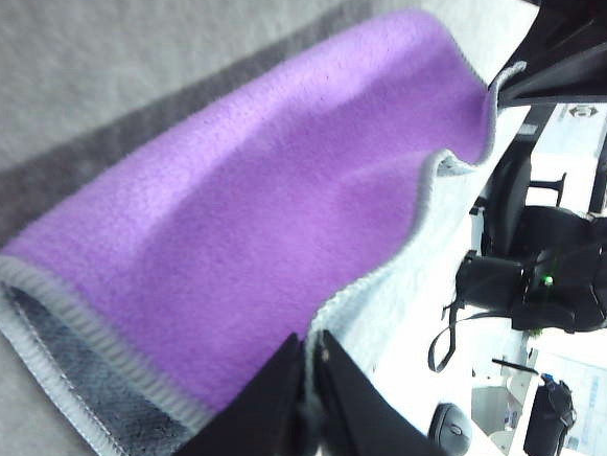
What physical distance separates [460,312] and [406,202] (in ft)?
1.407

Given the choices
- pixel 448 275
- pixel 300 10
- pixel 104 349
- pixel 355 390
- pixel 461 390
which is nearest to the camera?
pixel 355 390

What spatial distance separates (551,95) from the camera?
10.29 inches

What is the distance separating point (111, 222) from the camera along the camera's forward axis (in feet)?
0.430

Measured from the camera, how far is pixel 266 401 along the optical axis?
8.8 centimetres

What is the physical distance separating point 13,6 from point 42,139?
0.033 metres

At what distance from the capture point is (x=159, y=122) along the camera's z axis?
0.533 ft

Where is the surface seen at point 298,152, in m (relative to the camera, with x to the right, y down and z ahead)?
(-0.002, -0.033, 0.204)

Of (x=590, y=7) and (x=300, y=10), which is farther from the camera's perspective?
(x=590, y=7)

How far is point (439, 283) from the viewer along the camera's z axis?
0.508 meters

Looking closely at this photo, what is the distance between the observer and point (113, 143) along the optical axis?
0.149m

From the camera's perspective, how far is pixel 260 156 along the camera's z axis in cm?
18.6

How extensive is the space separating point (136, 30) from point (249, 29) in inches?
2.14

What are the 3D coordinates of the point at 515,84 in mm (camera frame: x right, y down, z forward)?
(118, -80, 266)

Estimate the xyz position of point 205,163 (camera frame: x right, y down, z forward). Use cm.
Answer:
(-3.3, -2.2, 16.2)

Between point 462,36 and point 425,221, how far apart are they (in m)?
0.285

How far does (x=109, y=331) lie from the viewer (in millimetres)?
121

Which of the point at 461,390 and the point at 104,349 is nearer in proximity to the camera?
the point at 104,349

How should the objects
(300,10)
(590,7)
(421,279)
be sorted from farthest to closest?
(421,279)
(590,7)
(300,10)

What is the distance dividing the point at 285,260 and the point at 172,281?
0.045 meters

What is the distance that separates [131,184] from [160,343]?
46mm

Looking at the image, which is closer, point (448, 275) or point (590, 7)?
point (590, 7)

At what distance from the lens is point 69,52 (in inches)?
5.29
